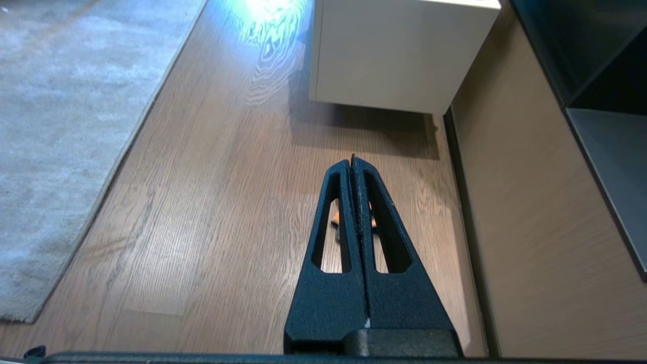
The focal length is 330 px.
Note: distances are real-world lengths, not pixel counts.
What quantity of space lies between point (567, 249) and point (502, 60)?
1.461 ft

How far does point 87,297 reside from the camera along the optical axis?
2.168 ft

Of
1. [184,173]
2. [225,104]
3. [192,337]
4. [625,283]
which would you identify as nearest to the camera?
[625,283]

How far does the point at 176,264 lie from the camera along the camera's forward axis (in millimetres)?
713

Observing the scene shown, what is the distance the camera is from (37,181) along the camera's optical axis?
78.9 centimetres

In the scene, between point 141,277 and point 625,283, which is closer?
point 625,283

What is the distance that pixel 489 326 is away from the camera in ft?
2.202

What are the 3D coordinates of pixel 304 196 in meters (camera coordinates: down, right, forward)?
(0.039, -0.049, 0.836)

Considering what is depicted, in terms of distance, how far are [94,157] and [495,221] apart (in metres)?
0.992

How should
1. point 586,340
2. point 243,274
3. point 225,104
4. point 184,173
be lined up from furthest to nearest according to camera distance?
point 225,104 > point 184,173 > point 243,274 > point 586,340

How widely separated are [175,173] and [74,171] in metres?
0.246

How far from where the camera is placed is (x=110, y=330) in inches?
24.81

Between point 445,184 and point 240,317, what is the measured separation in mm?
625

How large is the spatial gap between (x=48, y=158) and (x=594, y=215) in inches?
45.61

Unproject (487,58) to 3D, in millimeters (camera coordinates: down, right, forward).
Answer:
(-302, 406, 791)

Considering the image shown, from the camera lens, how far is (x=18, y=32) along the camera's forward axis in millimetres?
1085

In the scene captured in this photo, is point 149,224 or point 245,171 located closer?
point 149,224

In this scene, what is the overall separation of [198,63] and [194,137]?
0.327 meters

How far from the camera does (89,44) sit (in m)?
1.084

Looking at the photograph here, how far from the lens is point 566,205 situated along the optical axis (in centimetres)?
49.9

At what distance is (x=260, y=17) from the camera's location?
1264mm

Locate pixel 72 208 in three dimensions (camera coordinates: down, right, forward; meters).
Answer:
(0.064, -0.589, 0.755)

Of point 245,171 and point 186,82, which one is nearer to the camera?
point 245,171
